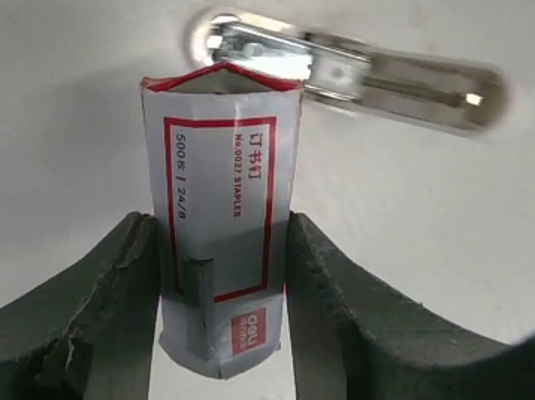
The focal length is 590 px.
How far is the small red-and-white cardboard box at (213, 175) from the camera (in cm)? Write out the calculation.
True span ≈ 7.4 cm
Opposite edges: (195, 371), (225, 61)
Span in the image = √((225 − 195)² + (371 − 61)²) = 311 px
Distance from the camera = focal length × true span ÷ span in the image = 590 × 7.4 ÷ 311 = 14.0 cm
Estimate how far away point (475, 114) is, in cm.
23.8
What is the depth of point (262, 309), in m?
0.139
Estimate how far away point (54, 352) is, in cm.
6.3
